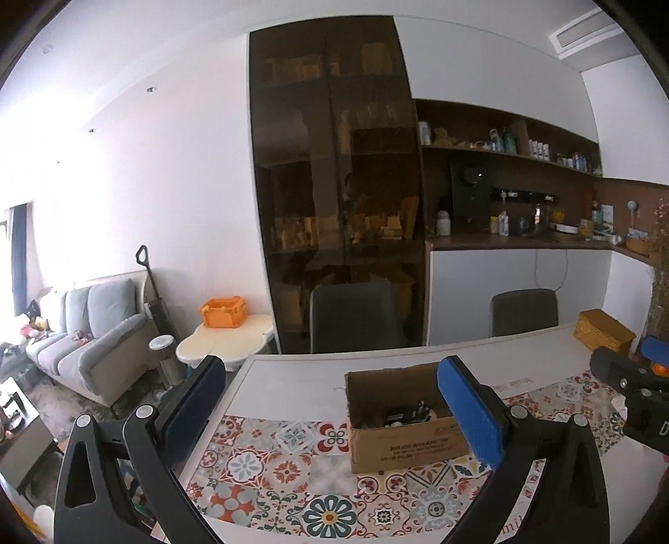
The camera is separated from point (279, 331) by 1.5 meters.
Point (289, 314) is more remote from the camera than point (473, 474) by 1.2 meters.
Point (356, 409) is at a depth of 0.5 meters.
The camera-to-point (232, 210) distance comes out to 1.6 meters.
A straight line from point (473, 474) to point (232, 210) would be 1.8 meters long.
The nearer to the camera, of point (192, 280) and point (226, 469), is point (226, 469).
